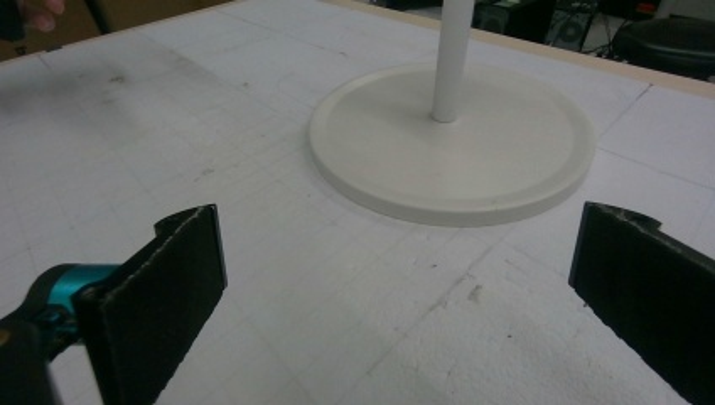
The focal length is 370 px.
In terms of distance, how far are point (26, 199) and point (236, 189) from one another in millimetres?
151

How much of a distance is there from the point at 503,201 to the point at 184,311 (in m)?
0.182

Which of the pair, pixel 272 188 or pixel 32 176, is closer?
pixel 272 188

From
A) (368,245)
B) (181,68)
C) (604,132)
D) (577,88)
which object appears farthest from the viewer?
(181,68)

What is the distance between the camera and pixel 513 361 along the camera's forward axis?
0.505ft

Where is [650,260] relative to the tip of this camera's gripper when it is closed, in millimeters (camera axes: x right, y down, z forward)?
(49, 5, -40)

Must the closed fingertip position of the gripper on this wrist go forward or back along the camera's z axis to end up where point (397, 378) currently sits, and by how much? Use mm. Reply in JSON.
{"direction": "forward", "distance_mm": 39}

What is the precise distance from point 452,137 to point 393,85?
0.320ft

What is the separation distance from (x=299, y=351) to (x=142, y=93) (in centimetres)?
33.8

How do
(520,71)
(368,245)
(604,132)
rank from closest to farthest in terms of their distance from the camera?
(368,245)
(604,132)
(520,71)

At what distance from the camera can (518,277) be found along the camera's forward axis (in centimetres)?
18.4

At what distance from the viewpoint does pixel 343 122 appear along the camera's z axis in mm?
287

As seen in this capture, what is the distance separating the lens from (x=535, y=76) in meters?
0.349

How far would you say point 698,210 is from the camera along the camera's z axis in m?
0.211

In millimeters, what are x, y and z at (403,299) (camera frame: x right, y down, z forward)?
(23, 48, 180)

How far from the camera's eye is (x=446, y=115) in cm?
27.3

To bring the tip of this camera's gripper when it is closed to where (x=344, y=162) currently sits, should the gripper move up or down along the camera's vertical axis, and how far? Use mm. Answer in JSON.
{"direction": "up", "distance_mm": 33}

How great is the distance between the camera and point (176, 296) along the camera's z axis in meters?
0.070

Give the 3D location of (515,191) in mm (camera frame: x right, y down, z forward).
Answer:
(93, -6, 215)

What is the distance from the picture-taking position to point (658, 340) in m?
0.072

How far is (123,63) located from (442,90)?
39.6 centimetres

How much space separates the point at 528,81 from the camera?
31.6 centimetres

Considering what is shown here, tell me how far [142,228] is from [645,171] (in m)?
0.325

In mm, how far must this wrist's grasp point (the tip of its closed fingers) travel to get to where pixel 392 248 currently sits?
94

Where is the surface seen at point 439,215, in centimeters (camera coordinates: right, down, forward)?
(4.7, 0.7, 21.0)

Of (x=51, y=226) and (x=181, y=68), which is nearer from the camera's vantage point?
(x=51, y=226)
